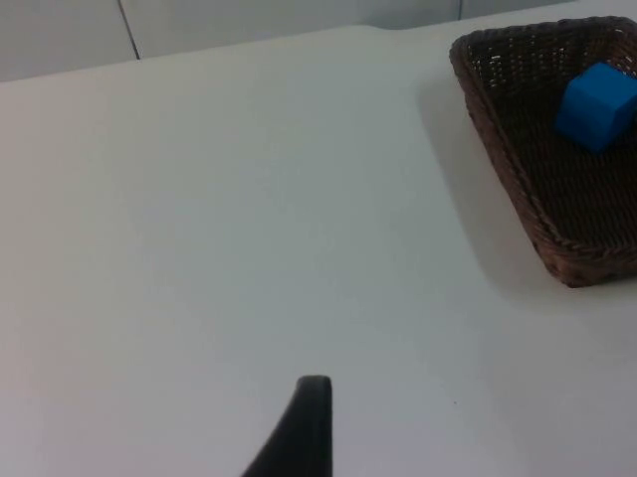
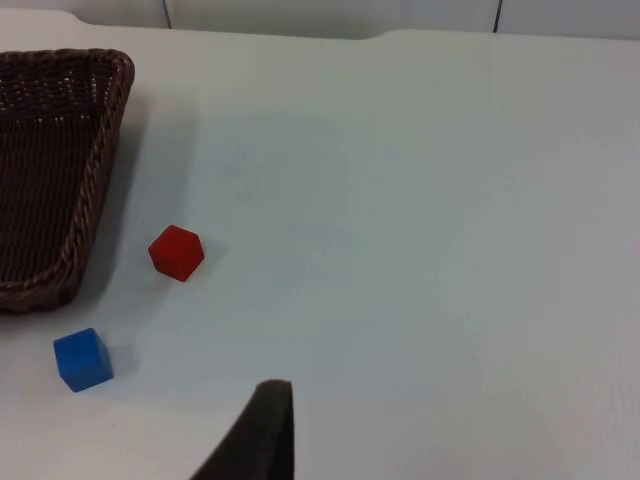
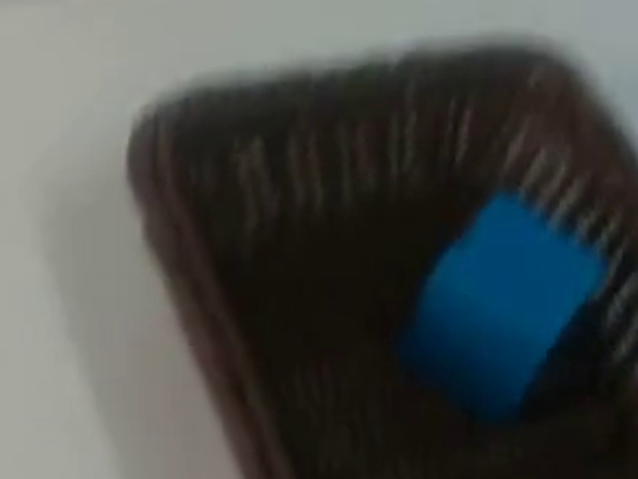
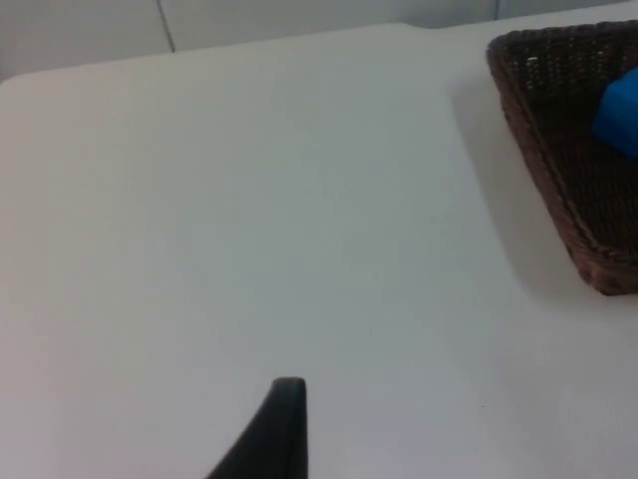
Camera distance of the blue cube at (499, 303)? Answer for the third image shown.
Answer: Around 45 cm.
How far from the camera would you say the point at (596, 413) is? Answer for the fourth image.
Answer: About 41 cm from the camera.
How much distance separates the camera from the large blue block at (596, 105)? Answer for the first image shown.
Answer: 53 cm from the camera.
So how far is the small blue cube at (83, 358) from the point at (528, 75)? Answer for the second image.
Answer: About 53 cm apart.
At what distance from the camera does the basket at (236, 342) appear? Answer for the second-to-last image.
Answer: 42 cm.
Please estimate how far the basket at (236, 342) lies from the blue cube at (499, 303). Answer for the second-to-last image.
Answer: About 9 cm.
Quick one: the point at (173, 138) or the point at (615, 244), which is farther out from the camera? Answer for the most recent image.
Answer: The point at (173, 138) is further.
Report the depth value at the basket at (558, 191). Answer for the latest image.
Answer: The depth is 46 cm.
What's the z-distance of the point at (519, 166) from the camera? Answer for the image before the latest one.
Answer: Estimated at 54 cm.
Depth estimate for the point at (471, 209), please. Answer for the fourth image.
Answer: Approximately 54 cm.
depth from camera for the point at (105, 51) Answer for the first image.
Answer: It's 70 cm away.
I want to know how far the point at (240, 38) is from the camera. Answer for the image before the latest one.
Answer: The depth is 61 cm.
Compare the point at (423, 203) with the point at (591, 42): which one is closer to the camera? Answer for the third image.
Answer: The closer one is the point at (423, 203).
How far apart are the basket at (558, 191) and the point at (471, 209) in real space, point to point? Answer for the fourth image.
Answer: Best guess: 10 cm.
